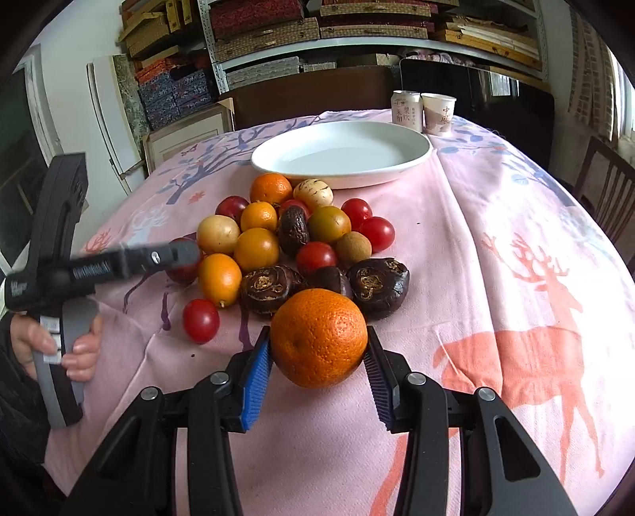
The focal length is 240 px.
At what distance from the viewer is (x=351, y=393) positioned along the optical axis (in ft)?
0.40

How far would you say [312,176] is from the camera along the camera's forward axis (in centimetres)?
23.3

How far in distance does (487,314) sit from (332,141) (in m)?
0.37

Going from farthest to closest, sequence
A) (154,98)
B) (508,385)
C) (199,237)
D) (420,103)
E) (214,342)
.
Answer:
(154,98), (420,103), (199,237), (214,342), (508,385)

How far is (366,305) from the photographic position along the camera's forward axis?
14.4 centimetres

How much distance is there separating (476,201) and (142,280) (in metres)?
0.39

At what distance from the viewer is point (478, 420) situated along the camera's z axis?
0.05 m

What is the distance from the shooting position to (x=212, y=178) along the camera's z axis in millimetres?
371

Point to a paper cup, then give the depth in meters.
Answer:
(437, 112), 0.358 meters

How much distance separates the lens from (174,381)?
0.14m

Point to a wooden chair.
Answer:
(607, 191)

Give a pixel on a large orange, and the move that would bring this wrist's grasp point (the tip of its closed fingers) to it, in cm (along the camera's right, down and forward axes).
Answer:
[318,337], offset (-0.1, -1.0, -3.3)

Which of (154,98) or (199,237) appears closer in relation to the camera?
(199,237)

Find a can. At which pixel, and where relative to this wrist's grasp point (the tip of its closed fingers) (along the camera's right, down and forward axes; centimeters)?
[406,109], offset (16.6, -34.5, 24.4)

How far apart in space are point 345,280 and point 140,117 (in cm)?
179.8

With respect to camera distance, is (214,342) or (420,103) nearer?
(214,342)

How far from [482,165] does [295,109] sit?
3.509ft

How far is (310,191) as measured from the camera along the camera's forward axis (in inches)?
8.67

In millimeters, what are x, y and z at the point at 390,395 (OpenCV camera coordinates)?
(23, 40, 69)

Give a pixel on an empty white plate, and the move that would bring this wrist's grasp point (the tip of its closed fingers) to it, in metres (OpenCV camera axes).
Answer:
[341, 153], offset (0.034, -0.220, 0.221)

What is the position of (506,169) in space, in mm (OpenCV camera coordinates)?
(280, -151, 262)

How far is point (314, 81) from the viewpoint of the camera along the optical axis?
3.081ft
